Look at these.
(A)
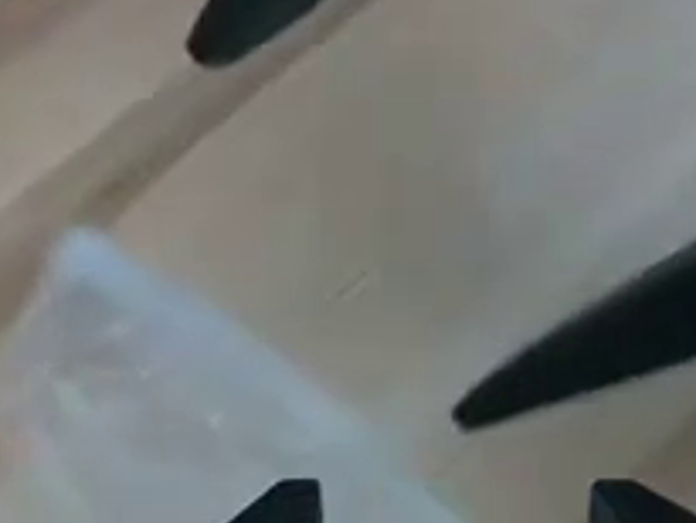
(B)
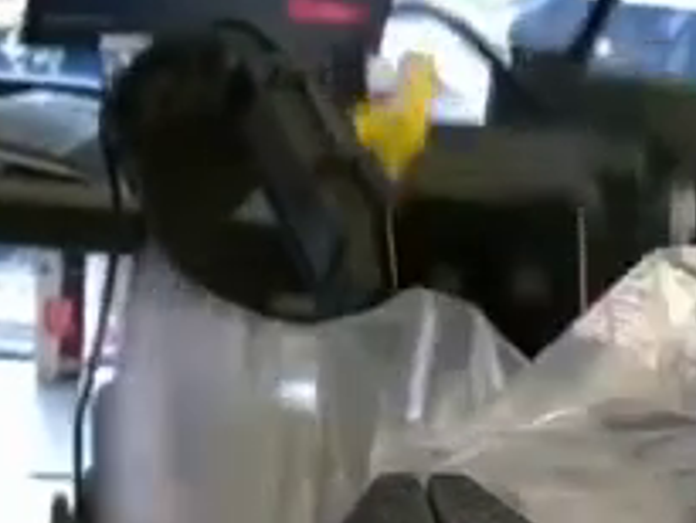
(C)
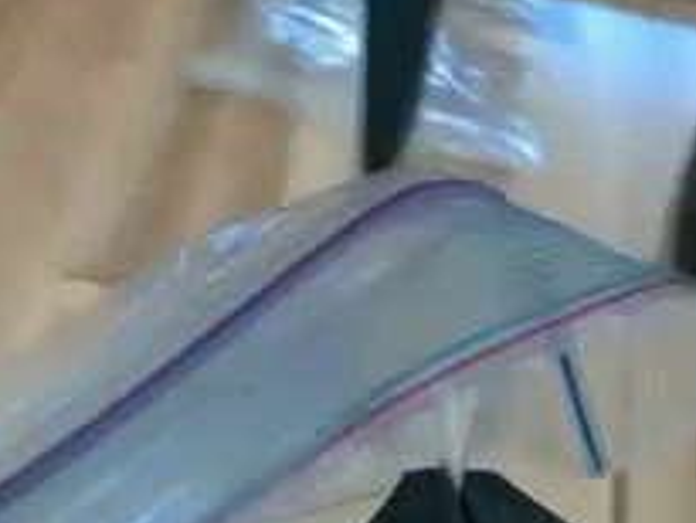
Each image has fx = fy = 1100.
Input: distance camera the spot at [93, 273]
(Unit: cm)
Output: 41.7 cm
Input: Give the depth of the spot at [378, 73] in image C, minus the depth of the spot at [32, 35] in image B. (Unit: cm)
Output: -77.3 cm
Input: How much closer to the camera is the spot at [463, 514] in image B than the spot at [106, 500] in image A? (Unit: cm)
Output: 9.8 cm
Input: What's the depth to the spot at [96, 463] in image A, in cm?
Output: 19.3 cm
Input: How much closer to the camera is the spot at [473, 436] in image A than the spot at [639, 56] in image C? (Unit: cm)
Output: 38.6 cm
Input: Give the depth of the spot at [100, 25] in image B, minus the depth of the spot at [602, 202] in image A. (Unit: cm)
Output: 75.1 cm
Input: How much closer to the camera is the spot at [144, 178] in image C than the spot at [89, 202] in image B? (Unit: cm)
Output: 58.3 cm
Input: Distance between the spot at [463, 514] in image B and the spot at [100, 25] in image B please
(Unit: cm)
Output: 93.7 cm
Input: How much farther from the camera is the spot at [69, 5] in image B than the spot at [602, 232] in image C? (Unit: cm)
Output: 46.1 cm
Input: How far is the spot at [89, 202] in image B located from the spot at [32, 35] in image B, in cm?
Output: 17.3 cm
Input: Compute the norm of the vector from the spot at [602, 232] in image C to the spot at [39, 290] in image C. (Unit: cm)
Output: 24.0 cm
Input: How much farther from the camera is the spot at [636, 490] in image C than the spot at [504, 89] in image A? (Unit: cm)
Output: 15.9 cm
